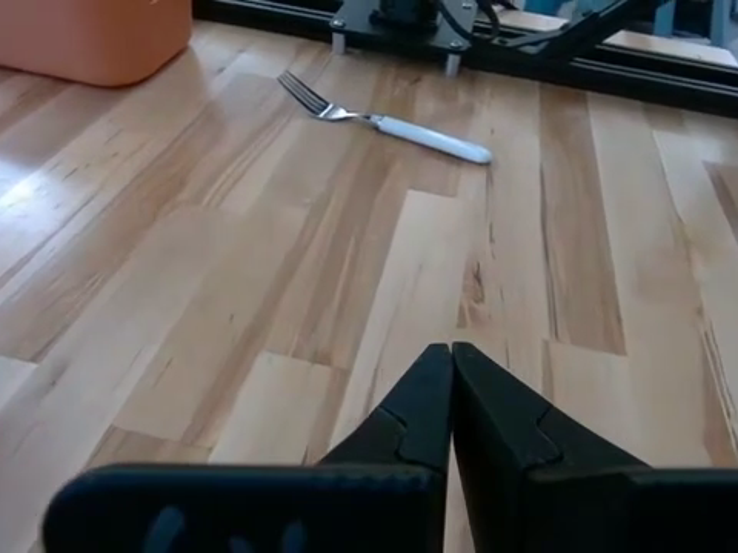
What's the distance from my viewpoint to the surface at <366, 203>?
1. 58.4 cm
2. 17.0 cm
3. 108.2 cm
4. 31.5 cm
4.
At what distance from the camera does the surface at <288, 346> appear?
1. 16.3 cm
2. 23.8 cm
2.
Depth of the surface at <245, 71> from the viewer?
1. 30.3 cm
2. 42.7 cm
2.
